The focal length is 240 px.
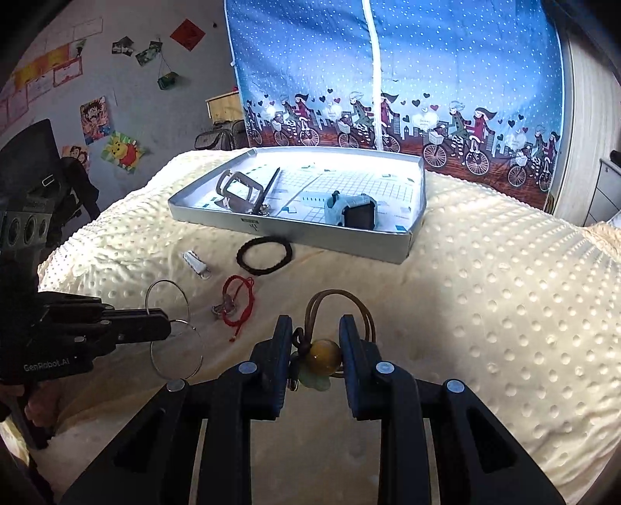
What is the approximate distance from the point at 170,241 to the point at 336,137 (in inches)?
34.75

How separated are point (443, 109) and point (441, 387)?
0.905 metres

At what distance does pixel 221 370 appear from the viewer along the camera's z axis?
0.144 meters

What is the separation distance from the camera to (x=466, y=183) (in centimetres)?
32.3

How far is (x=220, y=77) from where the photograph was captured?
6.282ft

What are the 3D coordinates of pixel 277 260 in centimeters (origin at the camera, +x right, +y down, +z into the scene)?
(-3.4, -0.2, 23.4)

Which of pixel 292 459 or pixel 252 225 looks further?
pixel 252 225

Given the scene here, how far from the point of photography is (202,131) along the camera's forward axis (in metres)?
2.034

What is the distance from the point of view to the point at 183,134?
1.862m

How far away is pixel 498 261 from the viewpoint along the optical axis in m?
0.186

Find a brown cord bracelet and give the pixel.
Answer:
(338, 311)

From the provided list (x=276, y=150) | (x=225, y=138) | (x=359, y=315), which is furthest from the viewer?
(x=225, y=138)

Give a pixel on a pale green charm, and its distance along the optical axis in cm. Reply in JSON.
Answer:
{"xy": [316, 383], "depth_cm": 10.0}

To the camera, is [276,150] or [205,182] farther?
[276,150]

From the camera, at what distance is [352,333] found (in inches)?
4.02

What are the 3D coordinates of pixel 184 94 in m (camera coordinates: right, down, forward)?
(-1.268, -1.665, 1.673)

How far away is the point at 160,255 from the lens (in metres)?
0.252

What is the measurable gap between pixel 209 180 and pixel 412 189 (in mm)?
349

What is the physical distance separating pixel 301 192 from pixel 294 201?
26mm

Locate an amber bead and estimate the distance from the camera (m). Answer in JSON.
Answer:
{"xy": [323, 356], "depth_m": 0.101}
